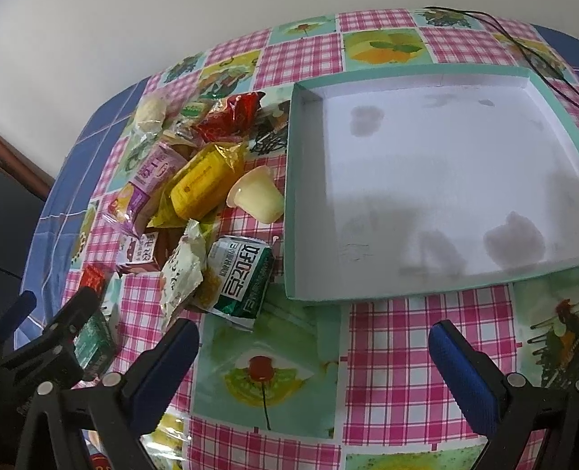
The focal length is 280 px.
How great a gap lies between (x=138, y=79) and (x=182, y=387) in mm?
689

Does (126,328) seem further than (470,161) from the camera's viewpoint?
Yes

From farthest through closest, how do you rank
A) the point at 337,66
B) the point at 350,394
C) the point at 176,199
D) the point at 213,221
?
the point at 337,66, the point at 213,221, the point at 176,199, the point at 350,394

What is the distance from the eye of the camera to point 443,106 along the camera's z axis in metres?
0.230

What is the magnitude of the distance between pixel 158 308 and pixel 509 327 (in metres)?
0.295

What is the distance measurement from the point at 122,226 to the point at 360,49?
1.174ft

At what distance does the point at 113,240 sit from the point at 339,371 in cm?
30.9

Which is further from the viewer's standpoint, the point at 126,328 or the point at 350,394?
the point at 126,328

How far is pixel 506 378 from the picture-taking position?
2.26 inches

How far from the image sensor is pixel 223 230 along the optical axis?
25.3 centimetres

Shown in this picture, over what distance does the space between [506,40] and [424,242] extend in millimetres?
384

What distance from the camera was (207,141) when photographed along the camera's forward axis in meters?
0.287

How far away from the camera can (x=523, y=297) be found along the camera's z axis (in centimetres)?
14.3

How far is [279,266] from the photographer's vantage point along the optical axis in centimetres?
21.9

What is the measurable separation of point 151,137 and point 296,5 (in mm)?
343

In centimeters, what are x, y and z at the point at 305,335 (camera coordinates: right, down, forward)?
(1.1, 7.1, 18.8)

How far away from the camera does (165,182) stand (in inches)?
9.74

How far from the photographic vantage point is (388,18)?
1.073 feet

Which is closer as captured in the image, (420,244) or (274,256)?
(420,244)

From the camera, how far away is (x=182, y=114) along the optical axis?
1.100 feet

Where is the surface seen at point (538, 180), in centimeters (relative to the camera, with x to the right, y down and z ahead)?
(21.8, -5.1, 16.8)

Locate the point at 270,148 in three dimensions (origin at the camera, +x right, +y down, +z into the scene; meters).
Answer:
(-0.020, -0.089, 0.278)

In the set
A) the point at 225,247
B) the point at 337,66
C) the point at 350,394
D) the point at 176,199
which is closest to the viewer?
the point at 350,394
